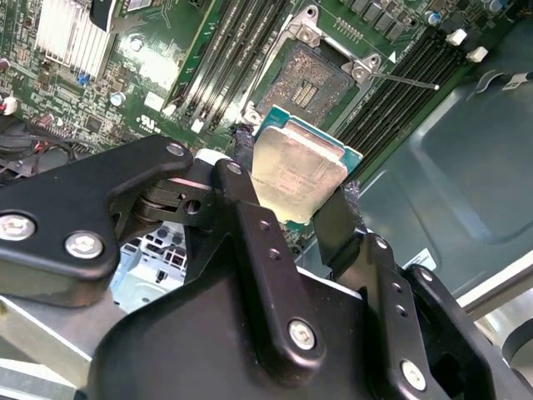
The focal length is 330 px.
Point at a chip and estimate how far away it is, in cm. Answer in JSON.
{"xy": [299, 171], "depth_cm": 14.4}
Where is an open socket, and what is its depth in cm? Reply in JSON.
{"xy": [312, 81], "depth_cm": 24.2}
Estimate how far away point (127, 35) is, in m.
0.231
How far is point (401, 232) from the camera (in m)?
0.225
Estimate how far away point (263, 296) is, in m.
0.066
